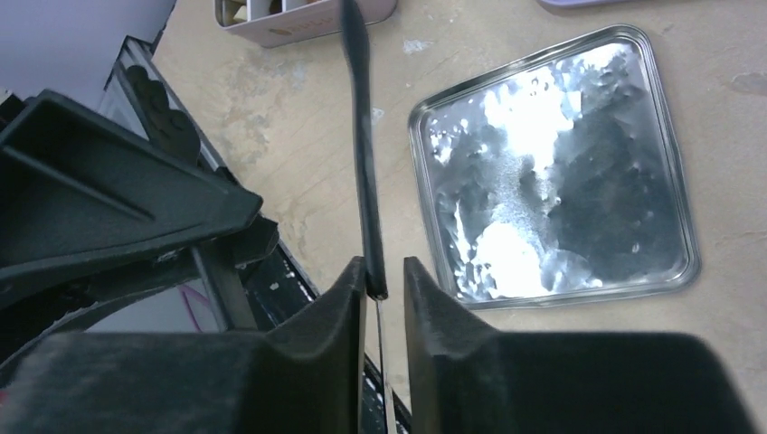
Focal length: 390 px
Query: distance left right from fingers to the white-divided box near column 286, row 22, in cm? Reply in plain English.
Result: Estimate: 9.9 cm to the left.
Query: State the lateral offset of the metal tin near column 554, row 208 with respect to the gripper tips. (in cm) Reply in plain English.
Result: Probably 12.8 cm to the right.
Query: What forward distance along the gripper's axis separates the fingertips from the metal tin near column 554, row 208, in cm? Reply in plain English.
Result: About 11.6 cm along the axis.
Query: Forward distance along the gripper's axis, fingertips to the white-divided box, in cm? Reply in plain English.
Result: Around 30.6 cm forward.
